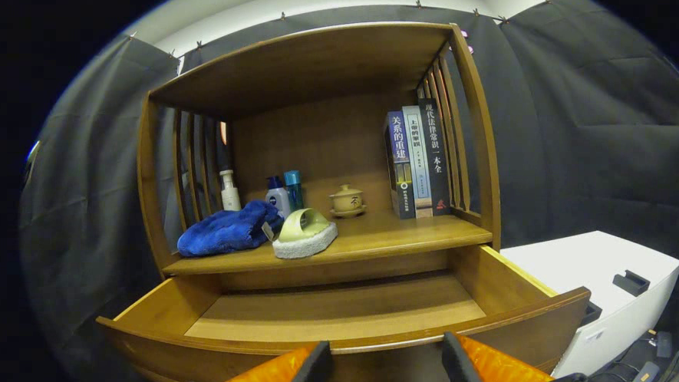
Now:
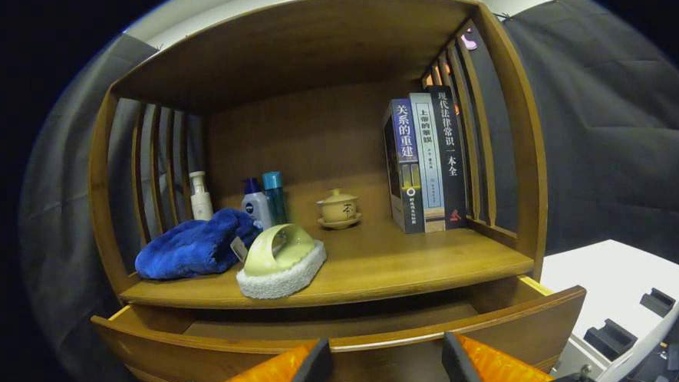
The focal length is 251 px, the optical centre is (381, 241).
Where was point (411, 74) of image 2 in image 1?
[408, 86]
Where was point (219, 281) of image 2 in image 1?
[253, 253]
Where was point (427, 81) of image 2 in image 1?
[420, 92]
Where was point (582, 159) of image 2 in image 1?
[575, 157]
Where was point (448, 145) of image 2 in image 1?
[433, 148]
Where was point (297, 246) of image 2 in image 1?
[316, 224]
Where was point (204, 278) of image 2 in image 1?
[240, 252]
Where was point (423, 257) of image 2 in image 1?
[413, 232]
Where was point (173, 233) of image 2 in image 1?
[210, 220]
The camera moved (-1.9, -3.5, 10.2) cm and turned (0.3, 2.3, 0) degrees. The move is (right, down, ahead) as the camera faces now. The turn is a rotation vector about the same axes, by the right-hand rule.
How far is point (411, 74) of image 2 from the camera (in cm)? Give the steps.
Match in image 1: (408, 86)
Lens distortion: too large to triangulate
Depth by eye ≈ 45.8 cm
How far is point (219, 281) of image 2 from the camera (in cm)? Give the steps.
Match in image 1: (253, 253)
Lens distortion: too large to triangulate
Depth by eye ≈ 26.8 cm
